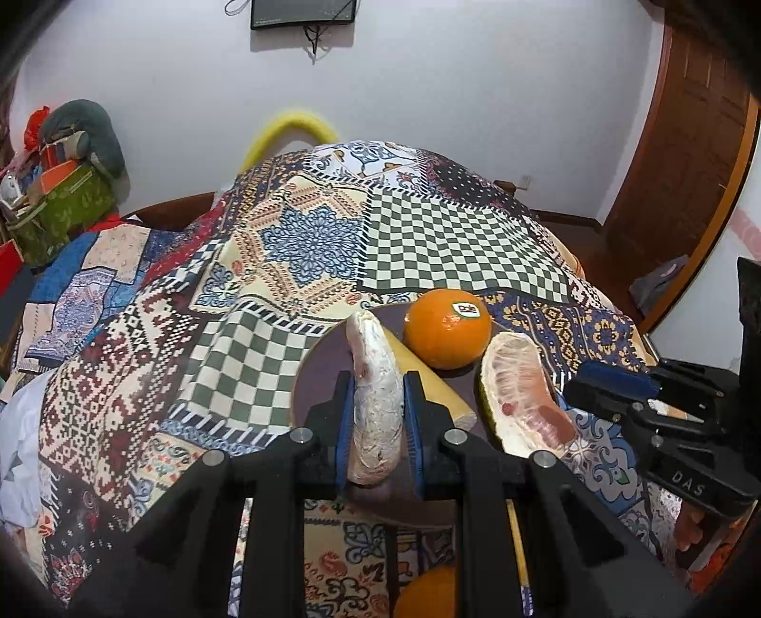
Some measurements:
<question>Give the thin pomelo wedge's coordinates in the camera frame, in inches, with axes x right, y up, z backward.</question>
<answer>[3.7, -2.8, -6.5]</answer>
